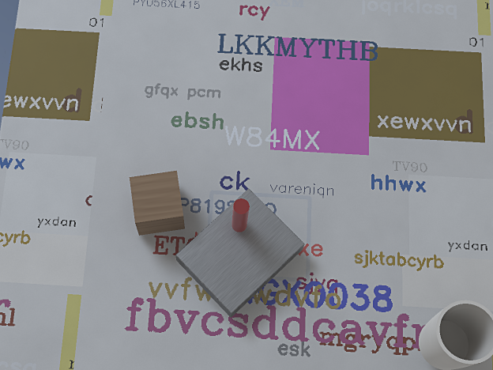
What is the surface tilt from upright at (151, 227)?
approx. 0 deg
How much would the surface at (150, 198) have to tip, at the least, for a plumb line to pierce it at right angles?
approx. 0 deg
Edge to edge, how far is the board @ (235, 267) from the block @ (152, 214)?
approx. 1.4 centimetres
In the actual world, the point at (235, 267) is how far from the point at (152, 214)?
approx. 7.4 centimetres
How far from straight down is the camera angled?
approx. 18 deg
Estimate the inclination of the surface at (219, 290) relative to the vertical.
approx. 90 deg
